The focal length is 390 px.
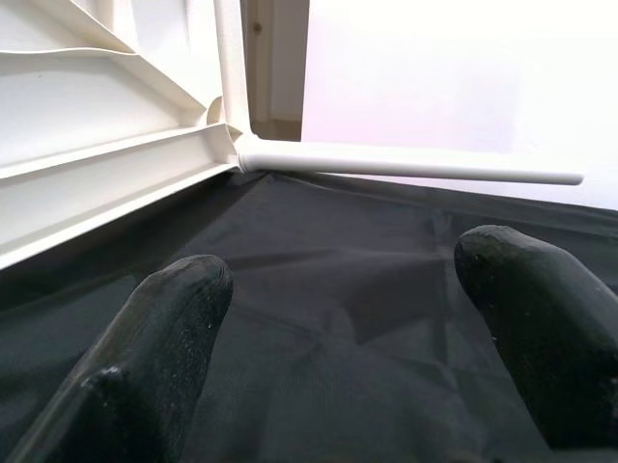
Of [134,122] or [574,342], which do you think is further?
[134,122]

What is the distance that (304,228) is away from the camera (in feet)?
1.30

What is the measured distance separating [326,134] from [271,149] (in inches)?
5.94

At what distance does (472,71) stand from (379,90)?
128 mm

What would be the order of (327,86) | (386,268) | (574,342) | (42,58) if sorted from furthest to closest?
1. (327,86)
2. (386,268)
3. (42,58)
4. (574,342)

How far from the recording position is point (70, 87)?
0.22 m

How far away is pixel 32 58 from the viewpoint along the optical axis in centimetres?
20.4

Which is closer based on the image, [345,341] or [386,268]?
[345,341]

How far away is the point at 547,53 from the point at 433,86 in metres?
0.15

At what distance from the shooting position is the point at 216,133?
35.5cm

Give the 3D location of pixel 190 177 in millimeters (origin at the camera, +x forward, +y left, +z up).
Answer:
(329, 100, 40)

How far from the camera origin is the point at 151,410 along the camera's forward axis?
0.06 m

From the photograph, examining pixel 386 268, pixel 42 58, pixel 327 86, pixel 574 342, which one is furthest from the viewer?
pixel 327 86

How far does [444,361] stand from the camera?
240 mm

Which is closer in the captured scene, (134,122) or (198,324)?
(198,324)

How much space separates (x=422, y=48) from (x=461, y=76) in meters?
0.07

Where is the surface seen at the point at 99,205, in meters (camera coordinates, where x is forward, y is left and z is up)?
(0.250, 0.135, 0.013)

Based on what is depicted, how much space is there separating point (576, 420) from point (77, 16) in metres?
0.28

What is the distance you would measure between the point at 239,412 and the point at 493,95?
543 mm

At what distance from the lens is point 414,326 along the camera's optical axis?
0.885 ft

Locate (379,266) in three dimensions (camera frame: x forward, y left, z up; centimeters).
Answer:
(34.6, -6.1, -3.6)

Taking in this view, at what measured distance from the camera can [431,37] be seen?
53.1cm

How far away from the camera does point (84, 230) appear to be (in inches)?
9.63
